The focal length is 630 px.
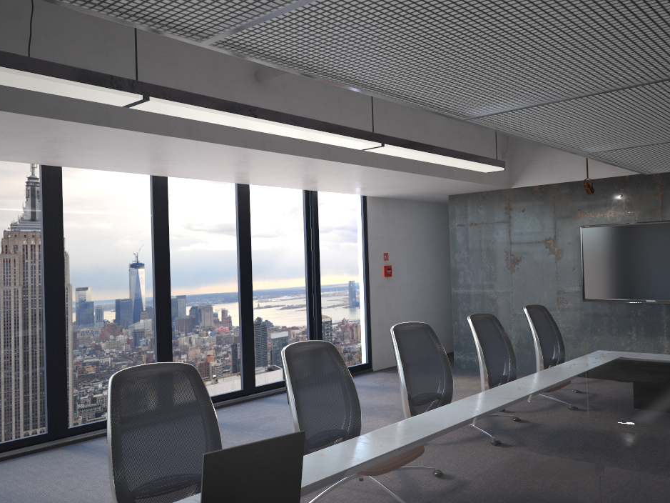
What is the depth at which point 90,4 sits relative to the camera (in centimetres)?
174

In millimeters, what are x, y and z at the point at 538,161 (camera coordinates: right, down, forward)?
(2717, -1196, 8414)

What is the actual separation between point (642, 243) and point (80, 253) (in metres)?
6.23

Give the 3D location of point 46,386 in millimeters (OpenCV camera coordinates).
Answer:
(-2626, 1226, 5805)

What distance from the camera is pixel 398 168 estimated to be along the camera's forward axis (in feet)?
22.0

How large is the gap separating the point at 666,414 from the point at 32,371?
5.09 metres

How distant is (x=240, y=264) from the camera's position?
7557 millimetres

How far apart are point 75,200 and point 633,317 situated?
6.43 metres

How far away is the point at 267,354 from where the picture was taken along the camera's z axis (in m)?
7.84

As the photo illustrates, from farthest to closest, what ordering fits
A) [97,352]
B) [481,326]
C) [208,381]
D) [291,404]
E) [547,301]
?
1. [547,301]
2. [208,381]
3. [97,352]
4. [481,326]
5. [291,404]

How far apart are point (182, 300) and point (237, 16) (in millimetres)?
5398

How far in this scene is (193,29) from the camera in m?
1.96

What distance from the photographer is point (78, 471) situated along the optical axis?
16.6 ft

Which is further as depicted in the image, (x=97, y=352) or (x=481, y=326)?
(x=97, y=352)

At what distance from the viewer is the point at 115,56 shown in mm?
4308

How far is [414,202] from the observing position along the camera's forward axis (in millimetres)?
10187

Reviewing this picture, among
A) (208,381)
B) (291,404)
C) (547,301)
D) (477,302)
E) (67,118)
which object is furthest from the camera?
(477,302)

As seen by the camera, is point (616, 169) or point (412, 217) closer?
point (616, 169)

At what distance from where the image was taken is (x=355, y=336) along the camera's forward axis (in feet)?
29.6

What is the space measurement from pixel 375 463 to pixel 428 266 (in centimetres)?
795

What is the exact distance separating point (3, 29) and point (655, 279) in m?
6.93

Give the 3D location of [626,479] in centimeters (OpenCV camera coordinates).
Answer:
(108, 84, 232)
